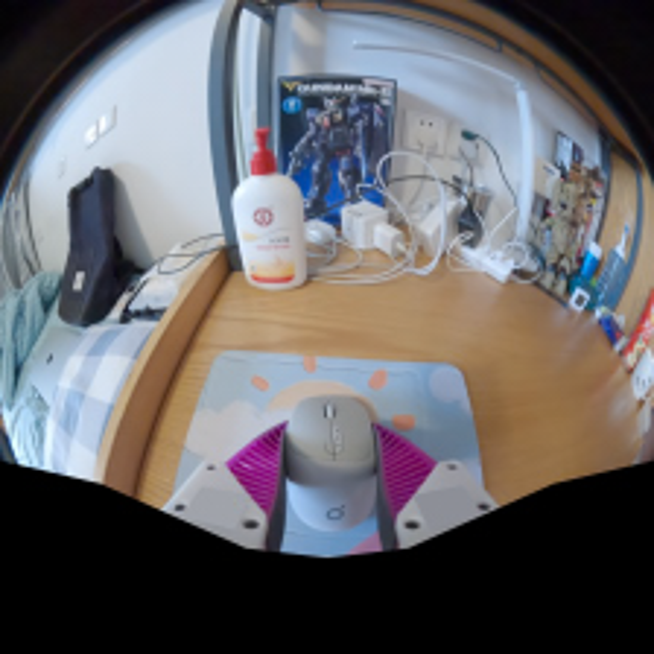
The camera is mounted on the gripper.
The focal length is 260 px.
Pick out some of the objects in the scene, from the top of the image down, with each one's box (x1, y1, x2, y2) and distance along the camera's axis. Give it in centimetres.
Gundam model box: [277, 76, 397, 228], 31.9 cm
white wall socket: [403, 111, 447, 155], 34.3 cm
white lotion pump bottle: [231, 128, 307, 289], 24.4 cm
white wall socket: [458, 137, 488, 166], 34.2 cm
white power adapter: [415, 199, 464, 257], 33.7 cm
white power adapter: [342, 201, 388, 248], 36.6 cm
white power adapter: [374, 225, 406, 257], 36.7 cm
white power strip: [461, 245, 514, 283], 33.9 cm
blue mouse pad: [175, 350, 485, 558], 22.6 cm

